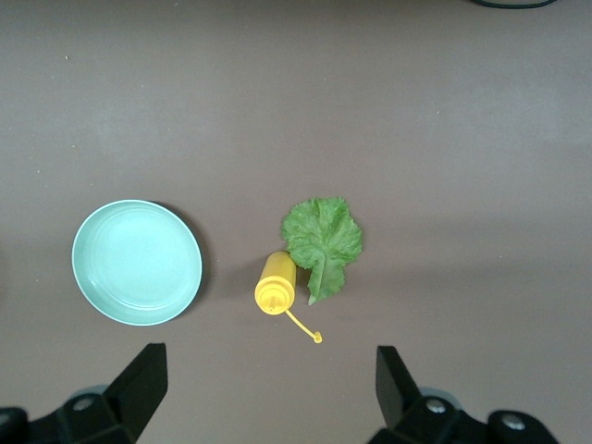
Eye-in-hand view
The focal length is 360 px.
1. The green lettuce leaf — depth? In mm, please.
542
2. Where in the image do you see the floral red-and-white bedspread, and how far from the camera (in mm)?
not in this picture
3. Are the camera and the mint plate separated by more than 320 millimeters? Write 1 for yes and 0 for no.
1
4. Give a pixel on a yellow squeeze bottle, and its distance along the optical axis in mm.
(276, 282), 421 millimeters
